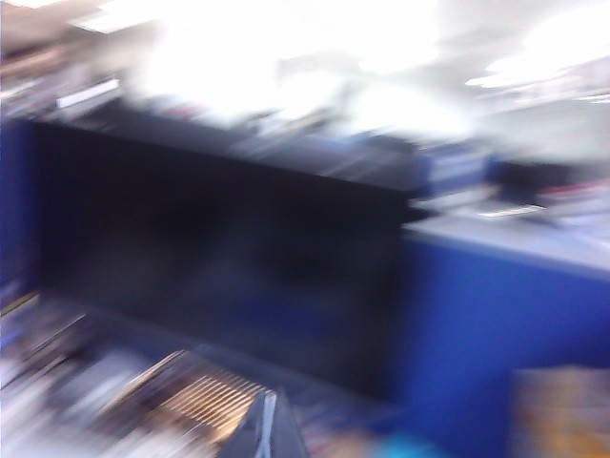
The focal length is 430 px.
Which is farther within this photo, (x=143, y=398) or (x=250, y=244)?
(x=143, y=398)

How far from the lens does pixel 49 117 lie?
645 millimetres

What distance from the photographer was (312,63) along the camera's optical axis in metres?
2.244

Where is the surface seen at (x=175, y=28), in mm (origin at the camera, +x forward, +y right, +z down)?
(2347, -725, -1074)

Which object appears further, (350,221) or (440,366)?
(440,366)

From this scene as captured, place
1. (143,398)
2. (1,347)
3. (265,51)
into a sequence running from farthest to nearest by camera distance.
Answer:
1. (265,51)
2. (1,347)
3. (143,398)

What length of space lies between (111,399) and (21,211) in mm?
337

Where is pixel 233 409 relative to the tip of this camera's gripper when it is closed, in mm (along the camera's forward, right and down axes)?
(634, -121, 268)

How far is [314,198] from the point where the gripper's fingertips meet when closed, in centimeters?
48.5

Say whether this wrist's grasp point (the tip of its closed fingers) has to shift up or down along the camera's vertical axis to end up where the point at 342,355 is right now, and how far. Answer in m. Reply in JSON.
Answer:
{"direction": "down", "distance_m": 0.146}

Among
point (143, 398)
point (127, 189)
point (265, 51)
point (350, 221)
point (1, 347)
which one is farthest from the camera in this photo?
point (265, 51)

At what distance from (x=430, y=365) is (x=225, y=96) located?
6.370 ft

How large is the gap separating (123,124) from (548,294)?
0.667 m

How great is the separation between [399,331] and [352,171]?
22.7 cm

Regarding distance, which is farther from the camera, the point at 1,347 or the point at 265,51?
the point at 265,51

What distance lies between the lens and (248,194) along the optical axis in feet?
1.956

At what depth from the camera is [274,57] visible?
7.449 ft

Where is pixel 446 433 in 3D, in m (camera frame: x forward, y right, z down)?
(0.729, 0.228, 0.344)

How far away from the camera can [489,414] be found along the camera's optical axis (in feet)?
2.291

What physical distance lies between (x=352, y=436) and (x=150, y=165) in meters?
0.574

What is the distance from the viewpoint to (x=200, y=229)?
62.7cm

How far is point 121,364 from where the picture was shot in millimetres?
846

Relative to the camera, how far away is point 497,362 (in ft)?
2.210

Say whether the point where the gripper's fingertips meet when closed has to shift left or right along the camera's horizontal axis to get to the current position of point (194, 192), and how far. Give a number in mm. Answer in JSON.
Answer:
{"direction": "left", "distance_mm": 155}

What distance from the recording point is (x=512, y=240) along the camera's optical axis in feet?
2.188

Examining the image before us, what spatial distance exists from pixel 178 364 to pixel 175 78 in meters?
1.918

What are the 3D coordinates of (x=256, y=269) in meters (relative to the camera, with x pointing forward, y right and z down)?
(0.622, -0.077, 0.060)
